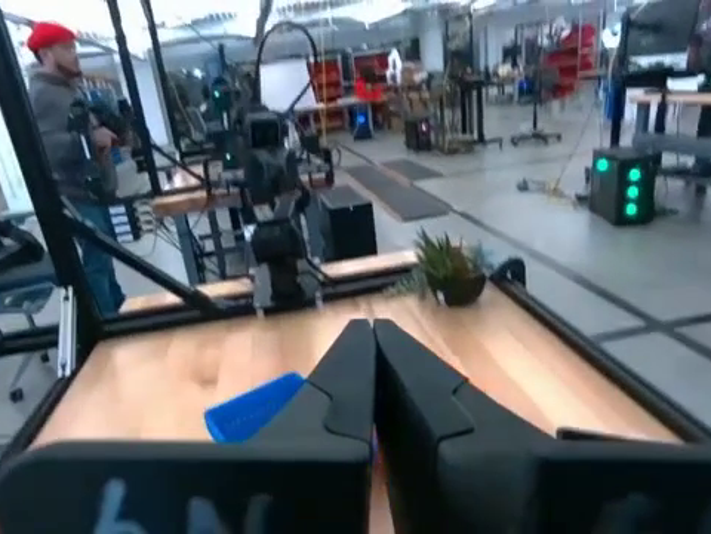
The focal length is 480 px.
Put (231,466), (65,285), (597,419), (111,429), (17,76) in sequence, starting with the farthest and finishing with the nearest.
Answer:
(65,285), (17,76), (111,429), (597,419), (231,466)

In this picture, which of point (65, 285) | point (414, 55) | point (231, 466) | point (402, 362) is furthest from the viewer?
point (414, 55)

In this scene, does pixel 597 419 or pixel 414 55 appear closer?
pixel 597 419

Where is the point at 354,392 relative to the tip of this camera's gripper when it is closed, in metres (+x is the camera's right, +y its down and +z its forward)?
(-0.002, 0.000, -0.039)

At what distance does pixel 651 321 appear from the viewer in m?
2.397

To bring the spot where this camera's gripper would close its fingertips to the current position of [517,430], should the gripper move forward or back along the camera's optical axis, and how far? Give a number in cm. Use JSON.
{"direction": "back", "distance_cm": 4.8}

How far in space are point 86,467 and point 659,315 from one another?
2841mm

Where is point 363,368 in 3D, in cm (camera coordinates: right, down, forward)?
(0.1, 1.7, 7.9)

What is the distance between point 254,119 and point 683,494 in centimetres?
70.1

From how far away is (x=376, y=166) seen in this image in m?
5.883

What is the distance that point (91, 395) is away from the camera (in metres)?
0.669

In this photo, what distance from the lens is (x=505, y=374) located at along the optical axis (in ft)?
2.047

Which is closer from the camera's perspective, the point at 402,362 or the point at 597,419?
the point at 402,362

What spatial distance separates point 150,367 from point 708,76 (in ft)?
13.426

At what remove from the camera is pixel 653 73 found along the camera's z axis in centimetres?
384.0

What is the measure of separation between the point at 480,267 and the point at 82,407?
62.9 centimetres

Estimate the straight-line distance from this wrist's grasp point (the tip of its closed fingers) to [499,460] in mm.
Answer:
62

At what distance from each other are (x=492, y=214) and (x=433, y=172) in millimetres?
1540

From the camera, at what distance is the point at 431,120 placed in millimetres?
5745

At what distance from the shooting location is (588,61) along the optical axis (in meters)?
5.469

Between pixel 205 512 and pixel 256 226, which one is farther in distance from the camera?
pixel 256 226

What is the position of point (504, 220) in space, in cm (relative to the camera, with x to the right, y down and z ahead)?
(123.7, -39.2, 409.8)

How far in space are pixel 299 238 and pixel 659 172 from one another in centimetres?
386.6

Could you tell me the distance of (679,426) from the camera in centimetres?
49.8

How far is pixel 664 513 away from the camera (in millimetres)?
36

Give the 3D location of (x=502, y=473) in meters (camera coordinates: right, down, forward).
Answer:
(0.014, 0.019, 0.045)

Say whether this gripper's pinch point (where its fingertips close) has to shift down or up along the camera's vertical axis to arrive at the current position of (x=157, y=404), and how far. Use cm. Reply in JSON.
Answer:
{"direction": "down", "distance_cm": 17.0}
